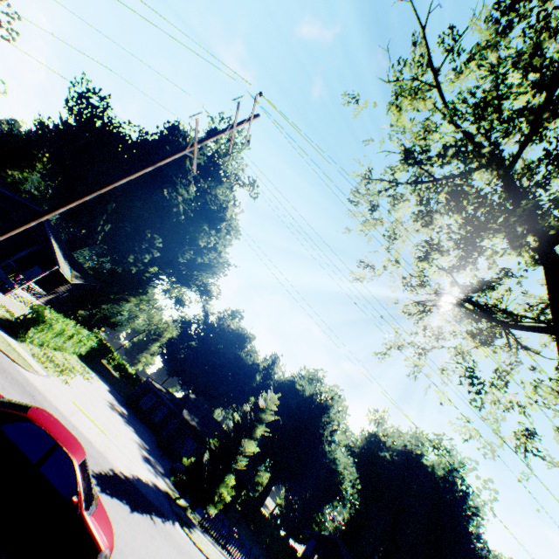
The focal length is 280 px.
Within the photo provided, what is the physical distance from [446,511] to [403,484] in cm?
794

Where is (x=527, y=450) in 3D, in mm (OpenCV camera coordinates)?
(8493, 5856, 9586)

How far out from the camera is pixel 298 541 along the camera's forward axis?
56156 mm

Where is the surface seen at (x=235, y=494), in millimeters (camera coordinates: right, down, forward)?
(-4655, 22724, 29500)

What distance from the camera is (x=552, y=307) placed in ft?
22.6

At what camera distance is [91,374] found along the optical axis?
94.1ft

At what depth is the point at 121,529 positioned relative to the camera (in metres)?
9.54

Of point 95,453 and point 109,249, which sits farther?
point 109,249

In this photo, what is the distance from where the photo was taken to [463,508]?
181ft

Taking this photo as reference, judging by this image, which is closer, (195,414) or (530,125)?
(530,125)

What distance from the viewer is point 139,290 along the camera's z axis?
41.8 m

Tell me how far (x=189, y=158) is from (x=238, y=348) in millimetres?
36083

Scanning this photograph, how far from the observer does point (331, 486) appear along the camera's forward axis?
115 ft

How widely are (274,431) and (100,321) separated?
2944 centimetres

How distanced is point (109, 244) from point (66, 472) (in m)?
35.8

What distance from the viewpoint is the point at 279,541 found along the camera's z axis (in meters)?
33.2

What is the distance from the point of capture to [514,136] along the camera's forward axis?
32.2 ft

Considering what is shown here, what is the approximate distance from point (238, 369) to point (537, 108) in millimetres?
50236

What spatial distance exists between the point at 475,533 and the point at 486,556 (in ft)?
18.6

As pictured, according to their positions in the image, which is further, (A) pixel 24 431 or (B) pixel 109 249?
(B) pixel 109 249

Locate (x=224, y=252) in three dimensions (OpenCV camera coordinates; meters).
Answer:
(-9.65, -4.71, 49.41)

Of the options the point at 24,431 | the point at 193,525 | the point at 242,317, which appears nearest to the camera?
the point at 24,431

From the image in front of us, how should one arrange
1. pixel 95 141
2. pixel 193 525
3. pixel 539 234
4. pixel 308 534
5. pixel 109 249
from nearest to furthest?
pixel 539 234
pixel 193 525
pixel 95 141
pixel 109 249
pixel 308 534
